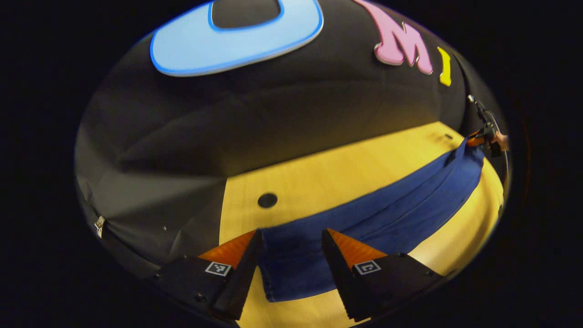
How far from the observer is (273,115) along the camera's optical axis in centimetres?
26.5

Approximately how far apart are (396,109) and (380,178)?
23.3 centimetres

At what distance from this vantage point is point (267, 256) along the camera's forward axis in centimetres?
24.4

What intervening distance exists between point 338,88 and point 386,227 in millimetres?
343

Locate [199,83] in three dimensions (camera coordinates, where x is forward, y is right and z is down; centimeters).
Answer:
(16.0, -14.8, -15.5)

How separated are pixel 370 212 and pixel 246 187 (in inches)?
13.19

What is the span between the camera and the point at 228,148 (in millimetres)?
304

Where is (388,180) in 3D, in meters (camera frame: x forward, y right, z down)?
(0.343, 0.271, 0.039)

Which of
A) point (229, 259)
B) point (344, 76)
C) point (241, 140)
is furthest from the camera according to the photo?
point (241, 140)

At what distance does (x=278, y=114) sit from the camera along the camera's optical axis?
0.867 feet

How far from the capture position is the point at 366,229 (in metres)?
0.252

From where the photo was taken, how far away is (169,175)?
0.300 m

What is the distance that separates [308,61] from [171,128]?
0.954 ft

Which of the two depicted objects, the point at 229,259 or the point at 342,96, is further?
the point at 342,96

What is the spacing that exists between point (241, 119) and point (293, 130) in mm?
114

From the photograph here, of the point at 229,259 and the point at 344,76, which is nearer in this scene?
the point at 229,259

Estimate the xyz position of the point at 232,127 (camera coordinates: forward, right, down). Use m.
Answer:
(0.261, -0.118, -0.092)

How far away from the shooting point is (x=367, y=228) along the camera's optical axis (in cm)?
25.4

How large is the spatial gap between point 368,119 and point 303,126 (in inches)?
7.04

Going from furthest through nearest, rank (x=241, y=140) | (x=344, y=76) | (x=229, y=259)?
(x=241, y=140), (x=344, y=76), (x=229, y=259)

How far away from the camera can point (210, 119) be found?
22.9cm

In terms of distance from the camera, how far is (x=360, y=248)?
0.329 ft

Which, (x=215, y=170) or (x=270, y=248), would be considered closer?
(x=270, y=248)
